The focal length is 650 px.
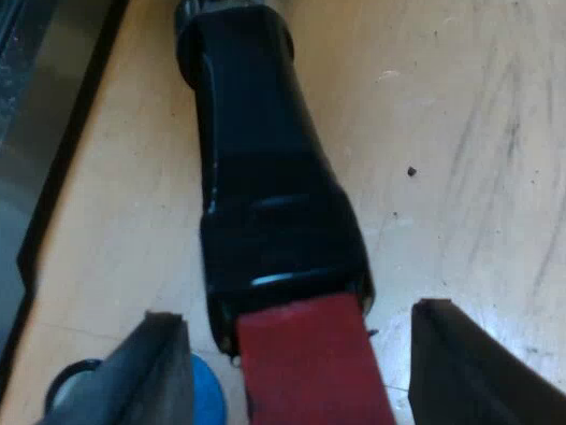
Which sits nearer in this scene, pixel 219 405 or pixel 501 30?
pixel 219 405

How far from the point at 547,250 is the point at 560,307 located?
0.87 inches

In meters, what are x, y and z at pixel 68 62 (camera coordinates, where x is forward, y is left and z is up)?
(0.269, 0.088, 0.061)

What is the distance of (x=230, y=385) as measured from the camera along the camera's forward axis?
0.813 feet

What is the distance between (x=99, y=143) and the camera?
0.296 metres

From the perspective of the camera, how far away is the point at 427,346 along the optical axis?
108 millimetres

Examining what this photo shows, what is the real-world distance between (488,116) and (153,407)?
0.217 metres

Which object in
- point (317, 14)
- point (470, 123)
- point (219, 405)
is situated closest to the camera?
point (219, 405)

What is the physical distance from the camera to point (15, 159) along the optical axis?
0.247 meters

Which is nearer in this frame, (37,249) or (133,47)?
(37,249)

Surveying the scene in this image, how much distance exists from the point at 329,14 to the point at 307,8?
1.1 centimetres

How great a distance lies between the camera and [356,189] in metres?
0.269

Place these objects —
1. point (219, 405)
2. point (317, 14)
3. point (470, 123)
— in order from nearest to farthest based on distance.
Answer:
point (219, 405)
point (470, 123)
point (317, 14)

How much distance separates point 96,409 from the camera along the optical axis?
0.274 feet

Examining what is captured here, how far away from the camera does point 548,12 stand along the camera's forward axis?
0.286 meters

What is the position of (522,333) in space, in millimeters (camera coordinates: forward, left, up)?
(239, -87, -44)

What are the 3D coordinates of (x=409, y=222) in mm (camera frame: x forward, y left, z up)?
(261, -51, -4)

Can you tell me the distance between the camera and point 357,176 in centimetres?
27.1

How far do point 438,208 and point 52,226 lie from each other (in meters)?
0.164

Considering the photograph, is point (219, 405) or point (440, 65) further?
point (440, 65)

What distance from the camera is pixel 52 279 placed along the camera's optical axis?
0.275 m

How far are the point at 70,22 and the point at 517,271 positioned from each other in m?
0.203

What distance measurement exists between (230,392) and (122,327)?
5.2 cm
